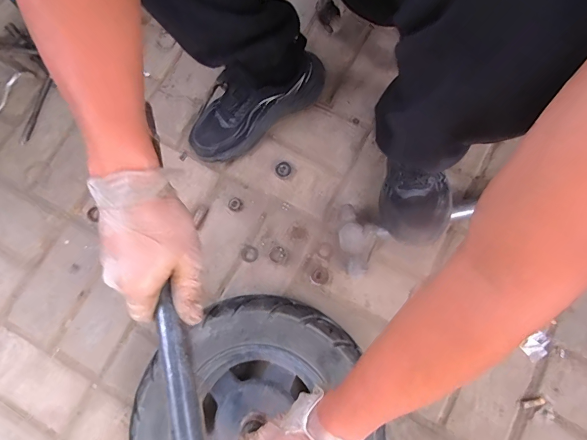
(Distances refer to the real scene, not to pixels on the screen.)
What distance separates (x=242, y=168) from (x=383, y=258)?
0.960 ft

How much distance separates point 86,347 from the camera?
2.005 feet

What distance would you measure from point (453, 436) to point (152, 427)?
444mm

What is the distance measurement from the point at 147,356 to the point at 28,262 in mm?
264

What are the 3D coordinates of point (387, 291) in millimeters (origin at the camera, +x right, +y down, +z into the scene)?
(155, 119, 622)

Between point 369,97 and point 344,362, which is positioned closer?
point 344,362

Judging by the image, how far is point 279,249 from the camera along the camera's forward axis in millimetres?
634

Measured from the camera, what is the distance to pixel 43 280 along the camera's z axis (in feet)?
2.08

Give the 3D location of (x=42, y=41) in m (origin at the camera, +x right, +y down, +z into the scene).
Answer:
(-0.169, -0.120, 0.254)

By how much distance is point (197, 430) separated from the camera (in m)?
0.28

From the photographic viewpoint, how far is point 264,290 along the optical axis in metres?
0.62

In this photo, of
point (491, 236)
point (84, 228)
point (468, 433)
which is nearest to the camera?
point (491, 236)

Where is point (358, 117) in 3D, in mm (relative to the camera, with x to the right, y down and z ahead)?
(116, -185, 676)

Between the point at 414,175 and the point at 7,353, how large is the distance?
0.71 meters

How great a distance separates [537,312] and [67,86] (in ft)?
1.15

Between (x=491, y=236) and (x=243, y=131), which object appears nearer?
(x=491, y=236)

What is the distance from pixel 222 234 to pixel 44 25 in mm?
426

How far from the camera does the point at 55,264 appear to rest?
0.64m

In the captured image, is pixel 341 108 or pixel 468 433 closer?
pixel 468 433

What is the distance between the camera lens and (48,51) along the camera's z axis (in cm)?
25.6

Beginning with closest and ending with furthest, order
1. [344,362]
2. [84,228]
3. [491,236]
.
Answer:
[491,236] < [344,362] < [84,228]

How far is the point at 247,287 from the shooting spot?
61.9 cm

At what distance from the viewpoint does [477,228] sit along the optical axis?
25.6 centimetres
